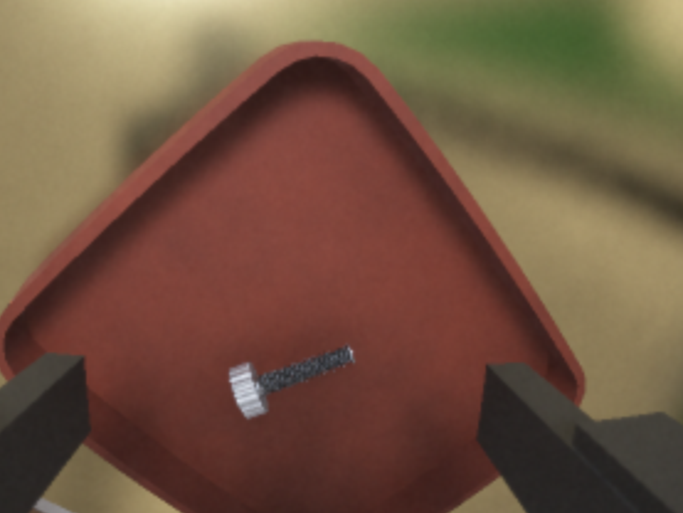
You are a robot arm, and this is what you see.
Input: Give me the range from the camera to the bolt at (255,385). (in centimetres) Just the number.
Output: 23.1
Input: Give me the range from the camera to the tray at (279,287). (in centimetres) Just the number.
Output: 23.7
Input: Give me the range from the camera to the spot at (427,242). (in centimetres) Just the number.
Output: 24.4
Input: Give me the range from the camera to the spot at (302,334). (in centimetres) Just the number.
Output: 24.8
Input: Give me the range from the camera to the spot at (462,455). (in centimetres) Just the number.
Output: 29.4
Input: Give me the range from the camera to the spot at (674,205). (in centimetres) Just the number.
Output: 27.5
